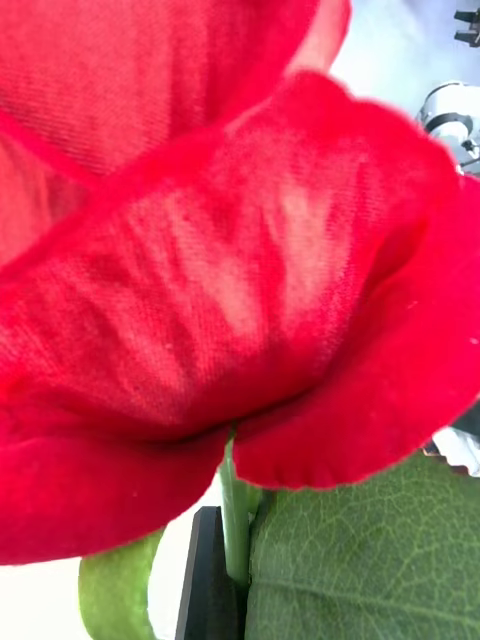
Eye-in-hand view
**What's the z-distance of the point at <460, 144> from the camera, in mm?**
Maybe 1256 millimeters.

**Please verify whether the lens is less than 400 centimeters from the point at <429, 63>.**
Yes.

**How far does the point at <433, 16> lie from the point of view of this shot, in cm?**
The point at <433, 16> sits about 277.9 centimeters away.

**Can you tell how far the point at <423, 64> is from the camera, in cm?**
Depth: 260.0 centimeters.

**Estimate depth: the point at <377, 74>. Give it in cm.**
The camera is 222.7 centimeters from the point at <377, 74>.

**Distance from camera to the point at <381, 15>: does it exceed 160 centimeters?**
Yes.

